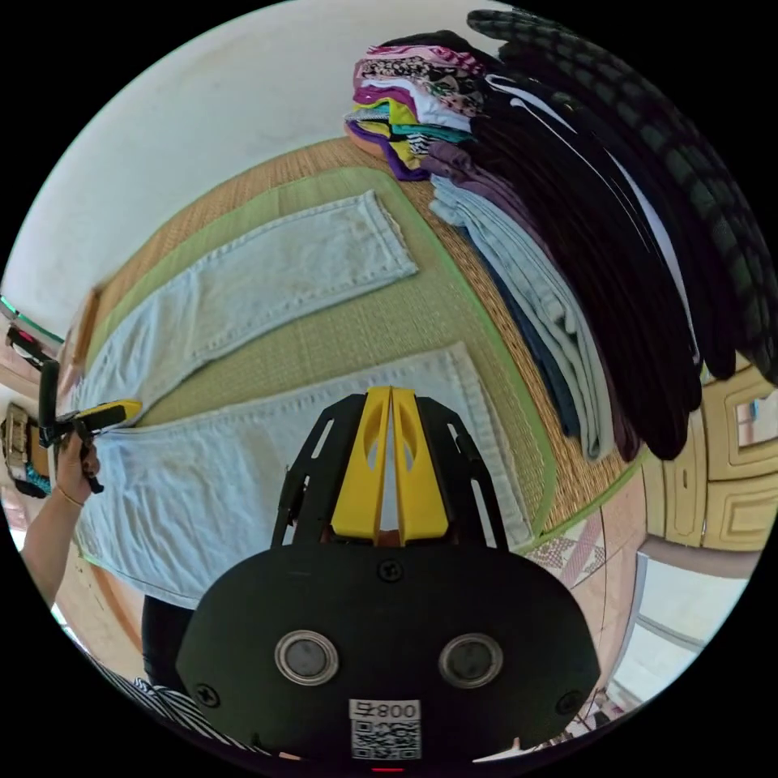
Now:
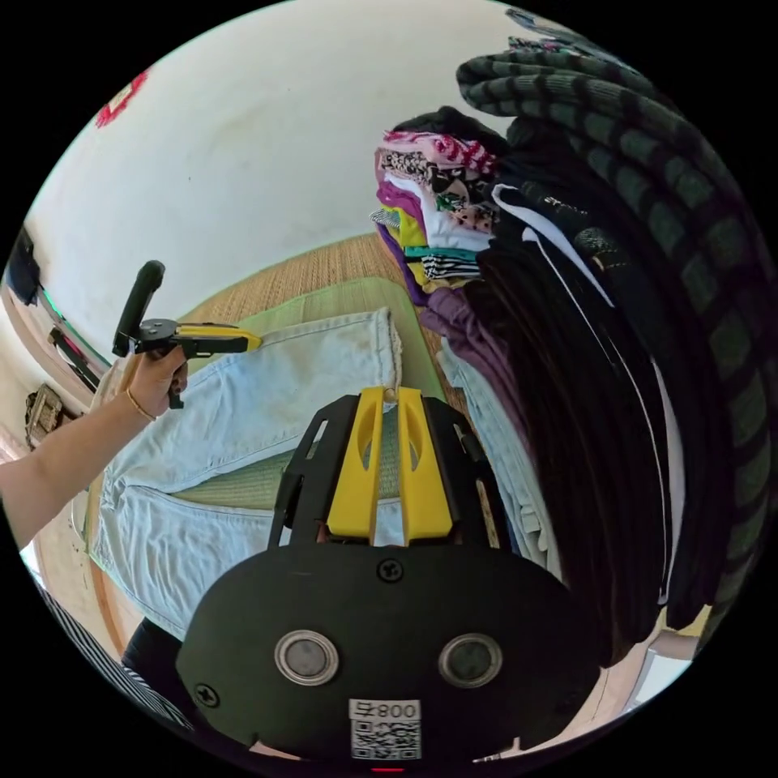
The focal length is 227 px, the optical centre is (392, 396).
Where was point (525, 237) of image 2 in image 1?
[513, 104]
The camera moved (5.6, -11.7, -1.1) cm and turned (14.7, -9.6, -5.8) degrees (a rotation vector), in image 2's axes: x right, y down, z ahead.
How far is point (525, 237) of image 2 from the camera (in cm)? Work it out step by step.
Match in image 1: (513, 104)
Lens distortion: too large to triangulate
Estimated depth ≈ 12.3 cm
